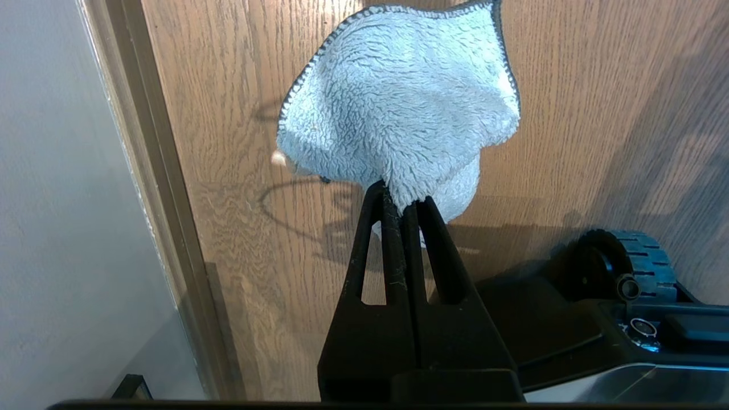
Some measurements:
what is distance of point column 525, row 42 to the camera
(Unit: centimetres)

41 cm

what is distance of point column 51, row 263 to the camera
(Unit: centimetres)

32 cm

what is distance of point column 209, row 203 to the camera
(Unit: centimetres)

53 cm

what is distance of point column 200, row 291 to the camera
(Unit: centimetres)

59 cm

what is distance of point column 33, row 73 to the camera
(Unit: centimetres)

29 cm

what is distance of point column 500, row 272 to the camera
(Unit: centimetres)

59 cm

